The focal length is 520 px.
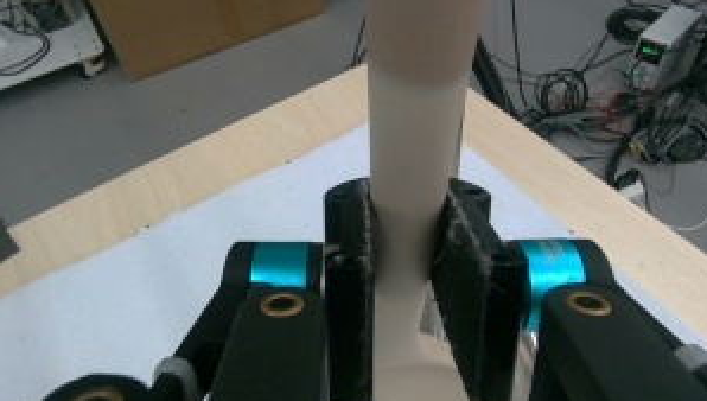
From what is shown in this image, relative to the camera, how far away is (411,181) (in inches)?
3.59

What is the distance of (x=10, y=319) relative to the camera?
0.367m

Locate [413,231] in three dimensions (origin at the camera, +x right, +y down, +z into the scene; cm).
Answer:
(1.1, 0.6, 9.8)

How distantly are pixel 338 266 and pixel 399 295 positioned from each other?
1.46 inches

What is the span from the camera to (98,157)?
58.50 inches

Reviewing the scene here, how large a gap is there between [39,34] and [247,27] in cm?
72.8

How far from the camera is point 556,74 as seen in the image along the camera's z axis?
1568 mm

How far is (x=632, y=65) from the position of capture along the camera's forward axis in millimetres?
1427

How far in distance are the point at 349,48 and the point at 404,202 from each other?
5.689 ft

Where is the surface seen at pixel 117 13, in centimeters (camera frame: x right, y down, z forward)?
(-72.4, -57.5, 157.0)

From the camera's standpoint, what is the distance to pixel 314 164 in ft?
1.454

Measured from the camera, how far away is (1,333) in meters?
0.359

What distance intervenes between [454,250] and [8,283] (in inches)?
17.26

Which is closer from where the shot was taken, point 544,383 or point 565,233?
point 544,383

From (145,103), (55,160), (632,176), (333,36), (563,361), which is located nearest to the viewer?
(563,361)

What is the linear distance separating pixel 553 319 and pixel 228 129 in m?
0.477

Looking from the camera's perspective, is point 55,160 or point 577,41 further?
point 577,41

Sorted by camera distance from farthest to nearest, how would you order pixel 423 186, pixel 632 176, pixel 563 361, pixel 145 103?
pixel 145 103 > pixel 632 176 > pixel 423 186 > pixel 563 361

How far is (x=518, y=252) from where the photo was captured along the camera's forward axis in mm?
78

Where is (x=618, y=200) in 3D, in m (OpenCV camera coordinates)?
(0.197, 0.000, 0.385)

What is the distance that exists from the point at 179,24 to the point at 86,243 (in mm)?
1437

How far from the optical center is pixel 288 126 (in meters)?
0.504

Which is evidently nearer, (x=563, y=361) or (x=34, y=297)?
(x=563, y=361)
